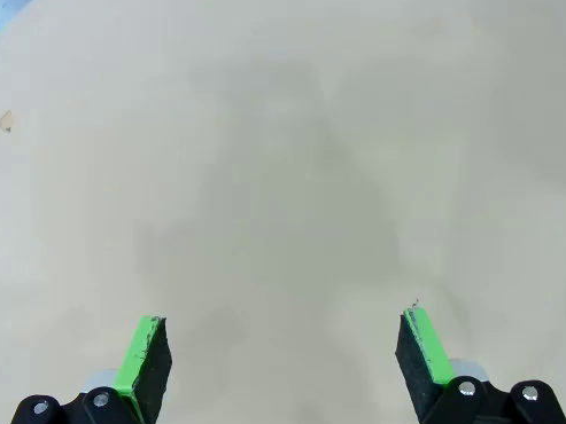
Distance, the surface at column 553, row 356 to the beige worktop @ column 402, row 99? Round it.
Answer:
About 20 centimeters, straight-line.
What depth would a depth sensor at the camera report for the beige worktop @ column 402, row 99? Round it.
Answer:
25 centimeters.
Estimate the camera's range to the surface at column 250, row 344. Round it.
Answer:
Looks like 24 centimeters.
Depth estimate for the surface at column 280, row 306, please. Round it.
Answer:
24 centimeters from the camera.
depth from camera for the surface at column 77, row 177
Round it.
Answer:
27 centimeters from the camera.
